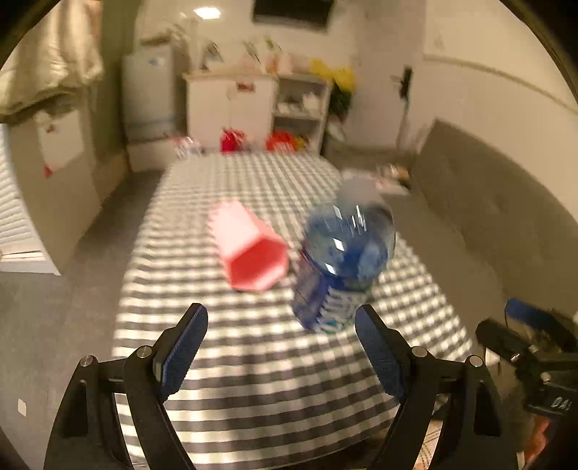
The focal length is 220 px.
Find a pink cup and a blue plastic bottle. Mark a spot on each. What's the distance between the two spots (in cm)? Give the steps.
Pink cup: at (253, 255), depth ≈ 20.3 cm
Blue plastic bottle: at (350, 235), depth ≈ 14.0 cm
Difference across the image ≈ 7.2 cm
Depth difference = 20.3 − 14.0 = 6.3 cm
Distance = √(difference across the image² + depth difference²) = √(7.2² + 6.3²) = 9.6 cm
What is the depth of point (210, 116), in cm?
151.8
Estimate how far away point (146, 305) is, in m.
0.191
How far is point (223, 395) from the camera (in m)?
0.141
